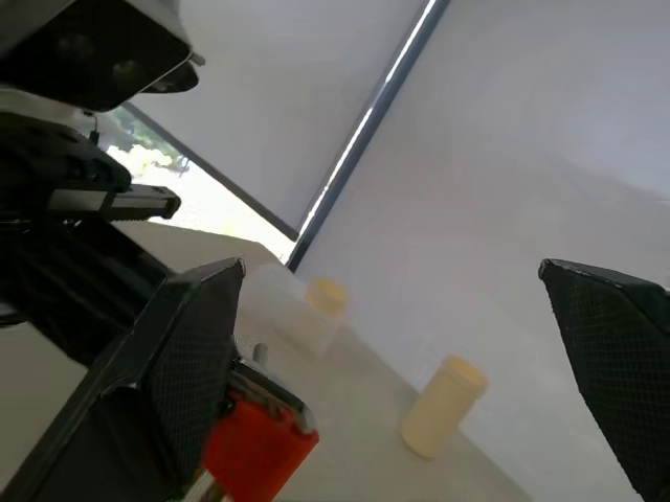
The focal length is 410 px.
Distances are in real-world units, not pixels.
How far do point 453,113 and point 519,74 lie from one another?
139mm

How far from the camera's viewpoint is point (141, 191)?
0.154m

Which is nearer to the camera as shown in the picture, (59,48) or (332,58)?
(59,48)

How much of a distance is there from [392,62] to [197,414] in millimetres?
966

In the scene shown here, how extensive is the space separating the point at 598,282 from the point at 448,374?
0.450 meters

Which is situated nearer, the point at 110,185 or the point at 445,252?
the point at 110,185

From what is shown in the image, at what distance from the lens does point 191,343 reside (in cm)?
7.1

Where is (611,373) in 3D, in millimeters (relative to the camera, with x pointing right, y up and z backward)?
(53, -23, -77)

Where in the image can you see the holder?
(258, 443)

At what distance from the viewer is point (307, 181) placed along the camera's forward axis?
992 mm

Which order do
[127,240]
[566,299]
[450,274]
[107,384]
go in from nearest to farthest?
1. [107,384]
2. [566,299]
3. [127,240]
4. [450,274]

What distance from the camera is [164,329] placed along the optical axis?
0.215 feet

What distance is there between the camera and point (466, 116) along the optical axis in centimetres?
83.7

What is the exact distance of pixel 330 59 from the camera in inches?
35.93

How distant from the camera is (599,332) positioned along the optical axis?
8.0cm

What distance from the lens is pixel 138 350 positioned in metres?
0.063

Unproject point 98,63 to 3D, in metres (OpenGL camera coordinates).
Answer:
(-0.059, 0.048, -0.104)

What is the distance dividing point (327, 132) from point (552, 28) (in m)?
0.489
